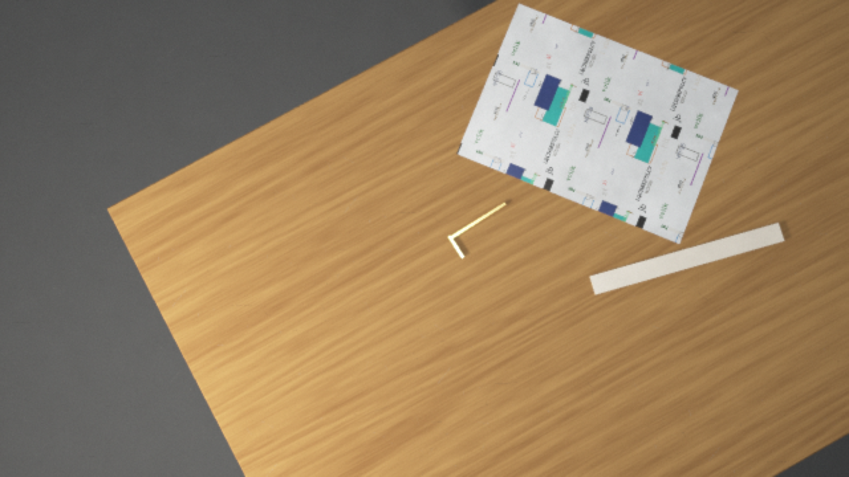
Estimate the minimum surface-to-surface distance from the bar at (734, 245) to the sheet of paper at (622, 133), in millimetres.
8
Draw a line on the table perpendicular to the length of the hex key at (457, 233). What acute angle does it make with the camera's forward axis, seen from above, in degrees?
32
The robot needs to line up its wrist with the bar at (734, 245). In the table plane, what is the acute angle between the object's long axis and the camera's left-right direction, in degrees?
16
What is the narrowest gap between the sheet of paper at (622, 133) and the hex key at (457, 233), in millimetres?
34
